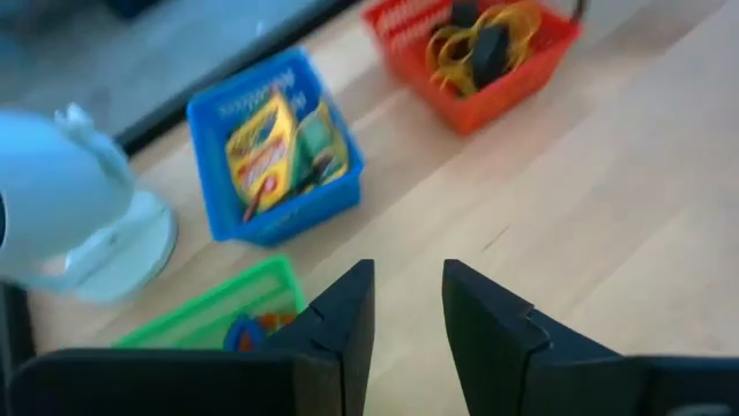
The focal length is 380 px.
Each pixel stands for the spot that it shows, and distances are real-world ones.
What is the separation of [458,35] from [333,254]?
215 mm

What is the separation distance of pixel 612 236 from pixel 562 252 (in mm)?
35

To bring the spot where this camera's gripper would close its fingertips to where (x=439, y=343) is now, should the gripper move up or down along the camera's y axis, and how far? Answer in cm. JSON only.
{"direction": "down", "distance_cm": 6.7}

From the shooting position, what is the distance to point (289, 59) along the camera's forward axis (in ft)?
1.075

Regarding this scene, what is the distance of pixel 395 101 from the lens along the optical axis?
13.85 inches

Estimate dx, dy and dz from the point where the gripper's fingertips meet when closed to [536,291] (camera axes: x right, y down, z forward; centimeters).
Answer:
(9.7, 3.3, 13.5)

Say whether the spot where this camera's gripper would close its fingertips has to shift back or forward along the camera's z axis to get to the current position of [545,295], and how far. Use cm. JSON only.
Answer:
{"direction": "forward", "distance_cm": 13.3}

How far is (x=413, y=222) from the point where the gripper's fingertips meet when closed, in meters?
0.180

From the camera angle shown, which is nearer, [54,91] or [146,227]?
[146,227]

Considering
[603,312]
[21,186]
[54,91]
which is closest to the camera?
[21,186]

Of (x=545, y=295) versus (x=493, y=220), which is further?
(x=493, y=220)

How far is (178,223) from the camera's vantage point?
0.339 metres

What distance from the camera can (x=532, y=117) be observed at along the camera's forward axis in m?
0.310

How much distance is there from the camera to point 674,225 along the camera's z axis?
245mm

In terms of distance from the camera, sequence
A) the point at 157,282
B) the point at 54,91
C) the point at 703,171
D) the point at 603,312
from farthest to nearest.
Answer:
the point at 54,91 > the point at 157,282 > the point at 703,171 > the point at 603,312

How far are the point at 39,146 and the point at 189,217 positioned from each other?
12.9 cm

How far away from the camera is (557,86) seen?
320 mm

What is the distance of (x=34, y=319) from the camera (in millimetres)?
322

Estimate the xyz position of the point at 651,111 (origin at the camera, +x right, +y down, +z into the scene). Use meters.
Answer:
(0.217, -0.078, 0.288)

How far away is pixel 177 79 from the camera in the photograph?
187.6cm

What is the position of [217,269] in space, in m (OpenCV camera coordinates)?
(-0.127, 0.048, 0.306)

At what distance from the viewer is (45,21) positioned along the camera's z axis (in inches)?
97.87

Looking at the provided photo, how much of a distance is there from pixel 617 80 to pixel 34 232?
0.427m

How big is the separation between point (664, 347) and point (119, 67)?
256.6cm

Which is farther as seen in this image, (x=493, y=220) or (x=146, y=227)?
(x=146, y=227)

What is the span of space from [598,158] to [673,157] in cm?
4.9

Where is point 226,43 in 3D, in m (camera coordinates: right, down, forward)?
(-0.758, -0.874, 1.927)
